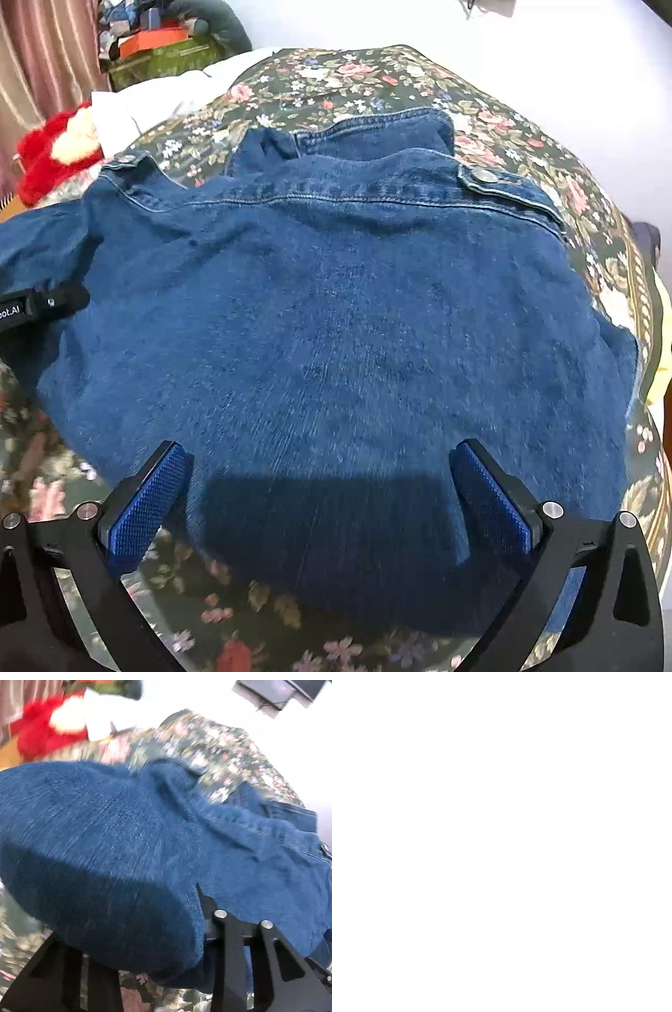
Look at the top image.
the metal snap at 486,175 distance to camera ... 15.8 cm
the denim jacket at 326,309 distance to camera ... 15.5 cm
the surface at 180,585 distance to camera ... 10.4 cm
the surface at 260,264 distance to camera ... 17.1 cm
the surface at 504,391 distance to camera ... 13.0 cm
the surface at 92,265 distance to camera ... 17.6 cm
